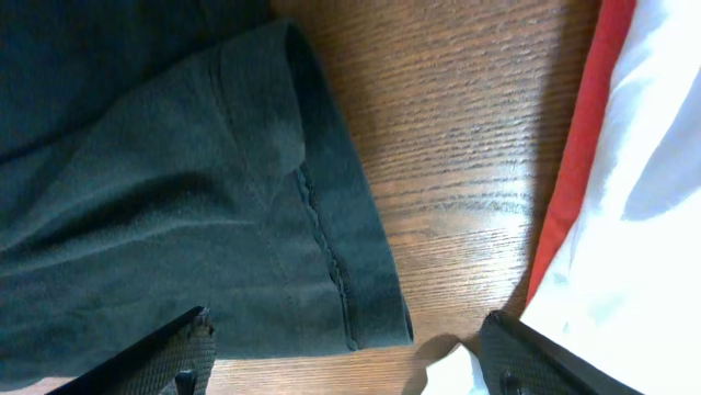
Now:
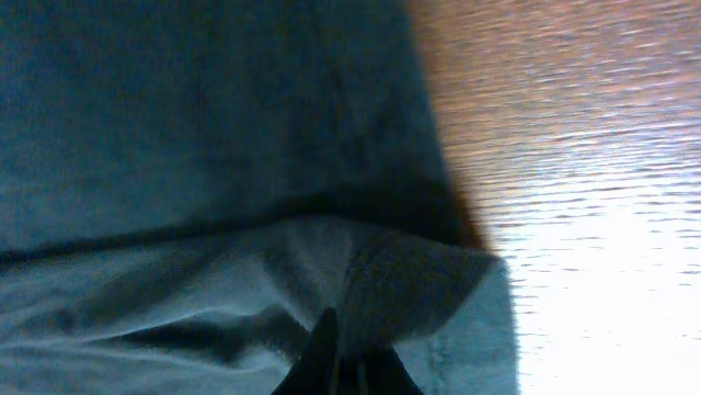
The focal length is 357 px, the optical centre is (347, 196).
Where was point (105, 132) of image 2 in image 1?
out of view
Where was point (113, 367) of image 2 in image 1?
[54, 281]
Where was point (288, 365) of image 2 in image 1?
[196, 231]
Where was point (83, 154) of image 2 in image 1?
out of view
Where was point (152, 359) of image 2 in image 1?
[84, 259]
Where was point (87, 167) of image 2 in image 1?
out of view
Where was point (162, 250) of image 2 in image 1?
[68, 149]
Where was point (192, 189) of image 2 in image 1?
[78, 84]
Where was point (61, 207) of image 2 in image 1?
out of view
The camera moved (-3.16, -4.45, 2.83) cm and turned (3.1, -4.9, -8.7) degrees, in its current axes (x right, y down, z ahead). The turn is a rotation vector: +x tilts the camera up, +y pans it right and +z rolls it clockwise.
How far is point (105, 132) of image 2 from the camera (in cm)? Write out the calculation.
Same point in image 1: out of view, so can't triangulate
Depth by eye ≈ 10.8 cm
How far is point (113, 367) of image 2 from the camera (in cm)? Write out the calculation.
Same point in image 1: (54, 281)
Lens distortion: small
With the camera's turn undone = (54, 281) rotated by (-3.1, 4.9, 8.7) degrees = (89, 255)
Shift in y = 255 - 367 = -112 px
Pixels from centre = 255 - 196 = 59 px
Depth = (focal length · move down - pixels from centre · move ahead) / shift = (357 · (-4.45) - 59 · 2.83) / (-112) = (-1588.65 - 166.97) / (-112) = -1755.62 / (-112) = 15.7 cm
